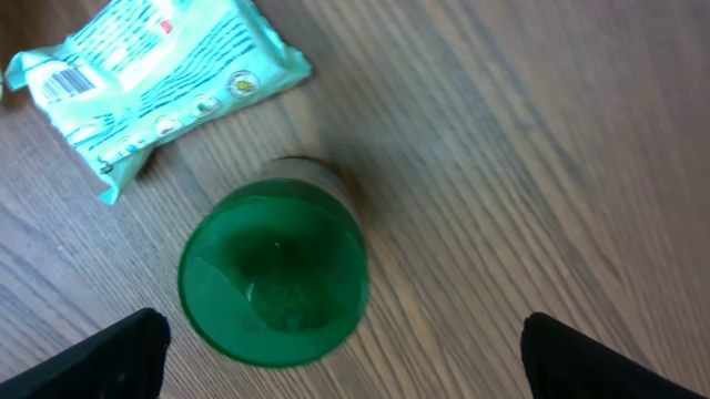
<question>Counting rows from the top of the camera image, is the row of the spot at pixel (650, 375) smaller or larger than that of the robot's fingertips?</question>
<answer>larger</answer>
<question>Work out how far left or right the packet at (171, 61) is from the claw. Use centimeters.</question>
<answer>left by 8.2</answer>
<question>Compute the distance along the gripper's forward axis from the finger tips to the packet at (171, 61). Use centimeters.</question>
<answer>10.0</answer>
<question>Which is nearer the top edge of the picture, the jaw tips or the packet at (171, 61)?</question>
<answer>the packet at (171, 61)</answer>
